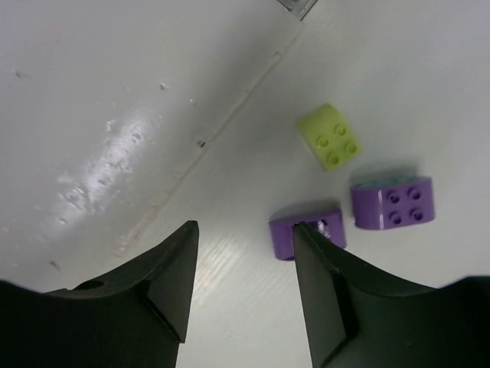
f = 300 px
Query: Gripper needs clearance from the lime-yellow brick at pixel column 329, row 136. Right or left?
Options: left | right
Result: left
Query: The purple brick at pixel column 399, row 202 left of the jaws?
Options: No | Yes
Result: No
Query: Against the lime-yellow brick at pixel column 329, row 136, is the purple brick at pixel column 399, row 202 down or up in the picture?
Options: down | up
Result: down
